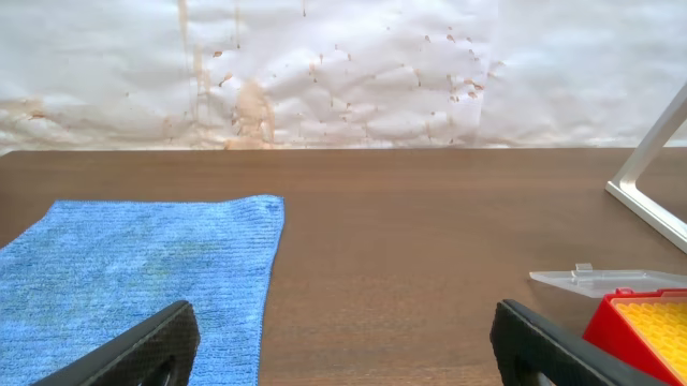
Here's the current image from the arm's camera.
Input: What's the forward offset of the cloth at (x=111, y=258) from the fingertips along the tool axis (cm)? Number only.
Output: 20.1
Input: How much left-right adjustment before the fingers are lined up with the cloth at (x=111, y=258) (cm)? Number only. Positive means right.
Output: -24.5
